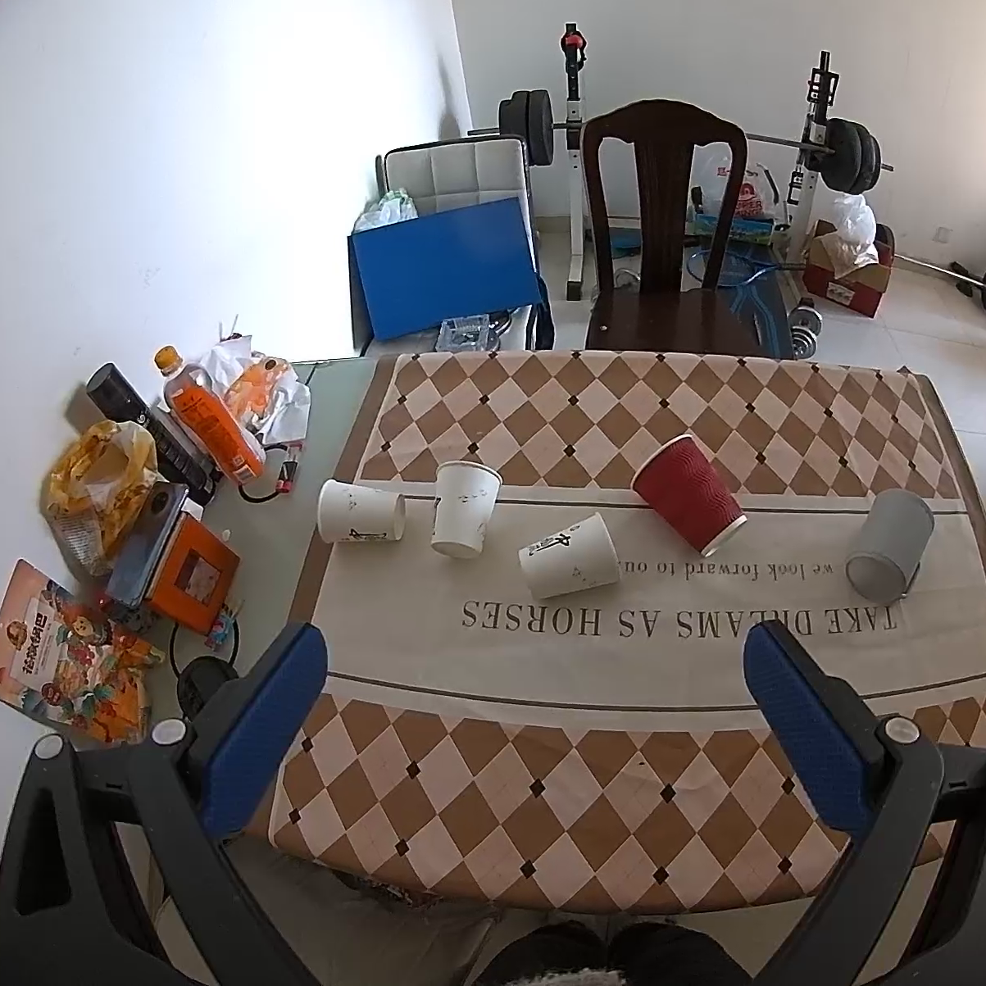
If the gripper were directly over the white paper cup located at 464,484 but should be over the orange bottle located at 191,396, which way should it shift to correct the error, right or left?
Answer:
Left.
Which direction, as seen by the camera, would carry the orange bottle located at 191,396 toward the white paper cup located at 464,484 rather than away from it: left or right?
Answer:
Right.
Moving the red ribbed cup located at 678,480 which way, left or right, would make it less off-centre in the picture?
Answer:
Left.
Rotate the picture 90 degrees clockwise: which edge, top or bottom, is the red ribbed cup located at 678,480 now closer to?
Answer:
Bottom.
